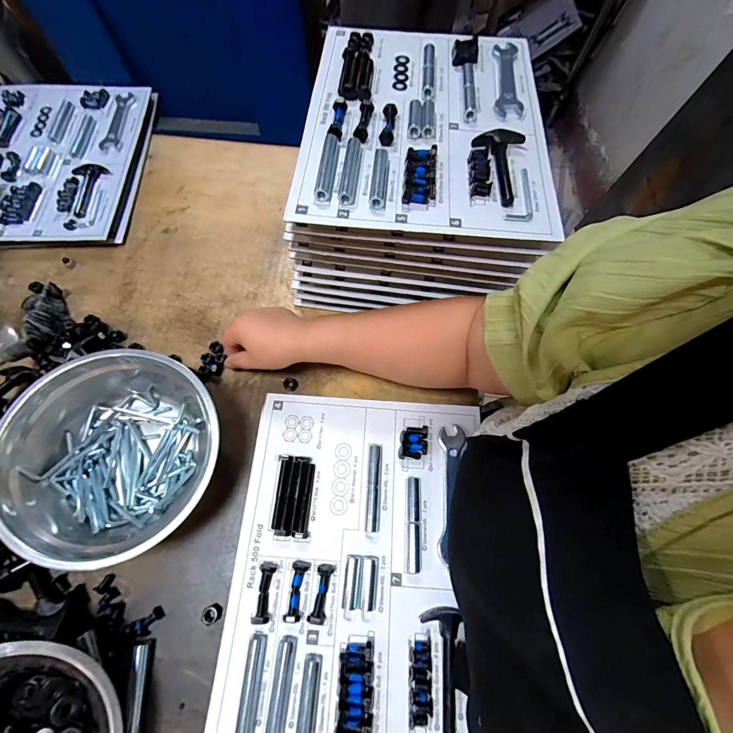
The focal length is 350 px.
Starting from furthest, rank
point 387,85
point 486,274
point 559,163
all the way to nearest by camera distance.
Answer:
point 559,163 → point 387,85 → point 486,274

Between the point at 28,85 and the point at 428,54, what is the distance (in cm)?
73.2

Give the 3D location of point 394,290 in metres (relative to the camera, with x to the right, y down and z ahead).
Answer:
(0.037, -0.100, 0.460)

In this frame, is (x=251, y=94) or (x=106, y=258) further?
(x=251, y=94)

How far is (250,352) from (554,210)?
14.53 inches

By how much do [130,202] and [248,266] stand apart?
242 millimetres

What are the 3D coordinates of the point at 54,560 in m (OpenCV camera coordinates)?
(-0.283, 0.177, 0.310)

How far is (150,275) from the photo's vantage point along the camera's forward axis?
524mm

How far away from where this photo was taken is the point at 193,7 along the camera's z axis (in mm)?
1164

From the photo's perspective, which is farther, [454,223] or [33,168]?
[33,168]

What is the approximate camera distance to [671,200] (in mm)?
1023

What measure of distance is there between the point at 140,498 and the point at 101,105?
2.357ft

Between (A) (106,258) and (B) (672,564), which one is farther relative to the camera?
(A) (106,258)

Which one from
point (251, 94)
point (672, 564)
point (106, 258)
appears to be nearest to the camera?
point (672, 564)

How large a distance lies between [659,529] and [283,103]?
1.80 meters

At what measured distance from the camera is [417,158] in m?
0.38

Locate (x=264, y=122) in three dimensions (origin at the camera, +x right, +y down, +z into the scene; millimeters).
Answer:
(-456, -1088, 1546)

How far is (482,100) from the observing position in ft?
1.44

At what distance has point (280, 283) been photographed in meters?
0.53

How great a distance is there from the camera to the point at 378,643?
0.35 metres

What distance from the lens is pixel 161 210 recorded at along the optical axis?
58.1cm

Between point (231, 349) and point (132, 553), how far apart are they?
9.35 inches

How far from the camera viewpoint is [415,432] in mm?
431
